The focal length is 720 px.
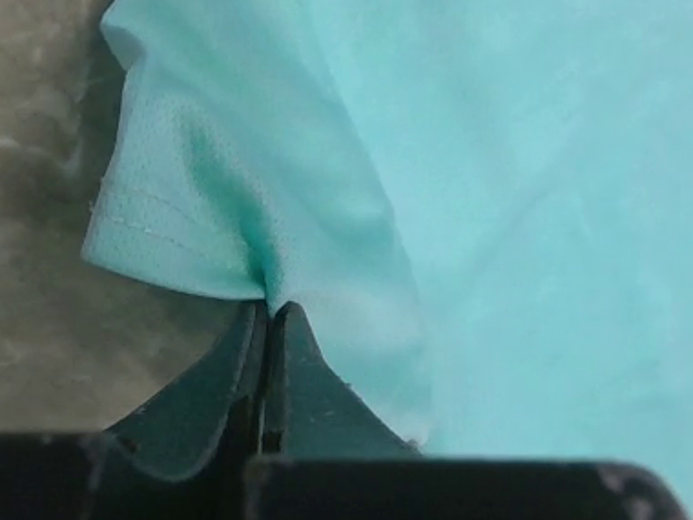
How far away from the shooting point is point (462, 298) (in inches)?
11.30

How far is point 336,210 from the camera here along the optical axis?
0.207m

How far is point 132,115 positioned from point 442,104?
0.118 m

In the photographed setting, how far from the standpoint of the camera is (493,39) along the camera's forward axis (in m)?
0.243

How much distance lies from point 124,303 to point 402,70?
0.370 feet

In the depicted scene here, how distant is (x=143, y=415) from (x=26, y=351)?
0.416 ft

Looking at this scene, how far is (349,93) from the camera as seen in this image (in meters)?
0.220

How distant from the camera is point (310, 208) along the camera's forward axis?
0.199 m

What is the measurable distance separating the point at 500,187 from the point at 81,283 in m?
0.158

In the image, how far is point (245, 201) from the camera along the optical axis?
0.169 metres

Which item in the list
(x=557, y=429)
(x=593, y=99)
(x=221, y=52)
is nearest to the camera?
(x=221, y=52)

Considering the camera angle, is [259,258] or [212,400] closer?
[212,400]

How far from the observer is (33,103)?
0.170 m

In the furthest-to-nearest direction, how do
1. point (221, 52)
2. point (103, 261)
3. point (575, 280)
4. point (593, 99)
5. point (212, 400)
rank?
1. point (575, 280)
2. point (593, 99)
3. point (221, 52)
4. point (103, 261)
5. point (212, 400)

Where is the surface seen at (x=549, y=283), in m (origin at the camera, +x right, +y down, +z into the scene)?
(0.088, 0.010, 0.315)

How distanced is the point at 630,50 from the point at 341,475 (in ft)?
0.950

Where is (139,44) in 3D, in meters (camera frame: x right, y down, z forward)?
(-0.050, -0.052, 0.168)

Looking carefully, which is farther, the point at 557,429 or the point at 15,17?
the point at 557,429

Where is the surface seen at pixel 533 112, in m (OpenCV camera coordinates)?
(0.069, -0.055, 0.268)

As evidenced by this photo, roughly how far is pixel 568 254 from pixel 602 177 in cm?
3.5

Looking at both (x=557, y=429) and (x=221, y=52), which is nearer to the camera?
(x=221, y=52)

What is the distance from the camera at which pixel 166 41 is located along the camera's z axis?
0.172 m

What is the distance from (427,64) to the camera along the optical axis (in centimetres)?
23.3
